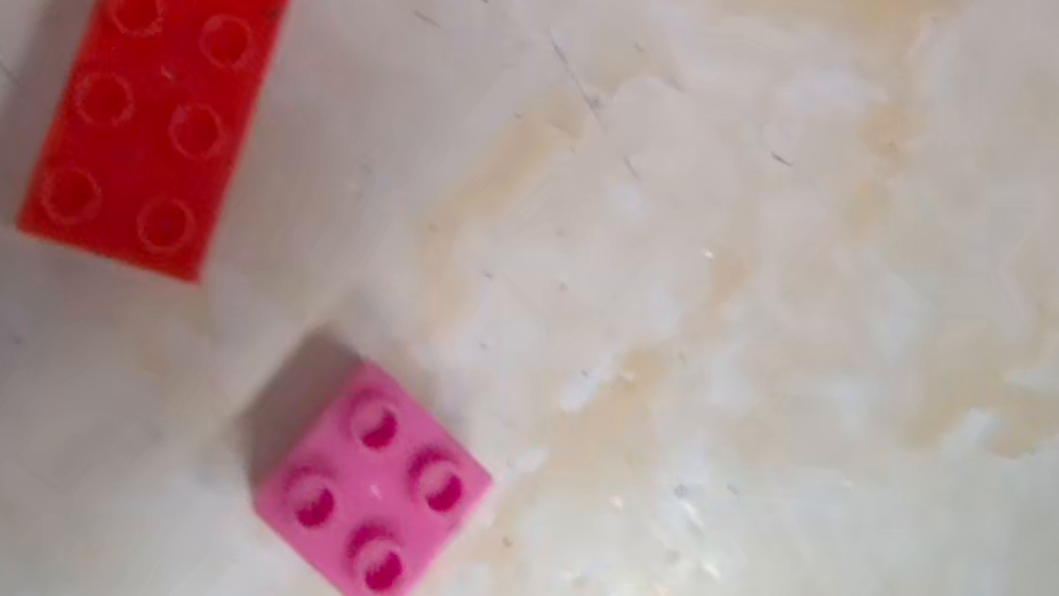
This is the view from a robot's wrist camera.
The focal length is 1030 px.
[request] Where in the image can you see the small pink studded square brick? If something is missing from the image, reply 'none'.
[reply] x=376, y=487
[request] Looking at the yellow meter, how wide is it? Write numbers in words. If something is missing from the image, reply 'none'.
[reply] none
[request] Find a loose red studded oblong brick and give the pixel. If something is missing from the image, reply 'none'.
[reply] x=161, y=81
